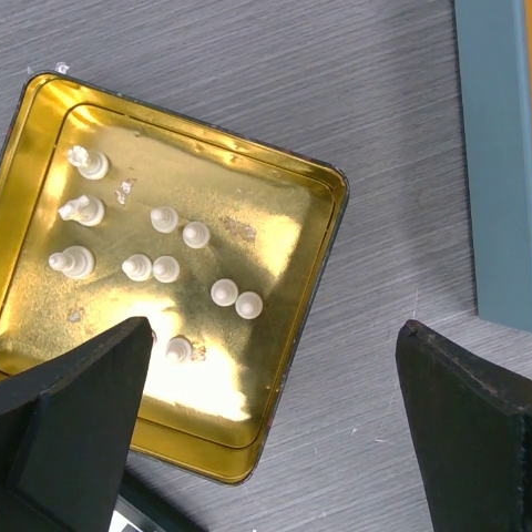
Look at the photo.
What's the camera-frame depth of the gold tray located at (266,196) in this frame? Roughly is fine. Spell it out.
Two hundred eighty-seven millimetres
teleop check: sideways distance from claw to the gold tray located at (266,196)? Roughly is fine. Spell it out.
Four millimetres left
